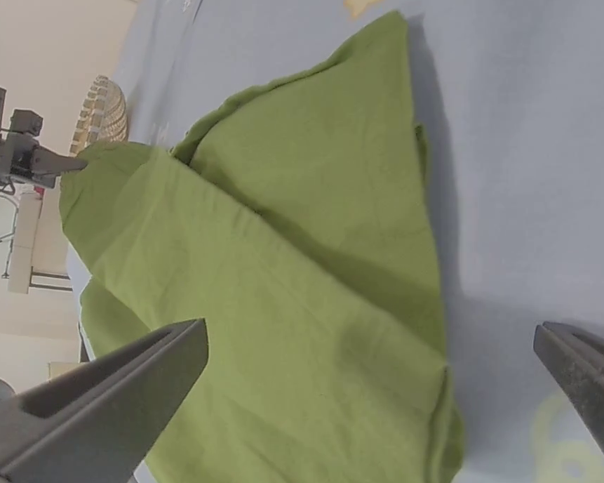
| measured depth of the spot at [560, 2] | 8.6 centimetres |
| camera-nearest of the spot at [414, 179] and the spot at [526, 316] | the spot at [526, 316] |
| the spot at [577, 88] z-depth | 8.4 centimetres |
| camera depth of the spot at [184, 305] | 21.8 centimetres |
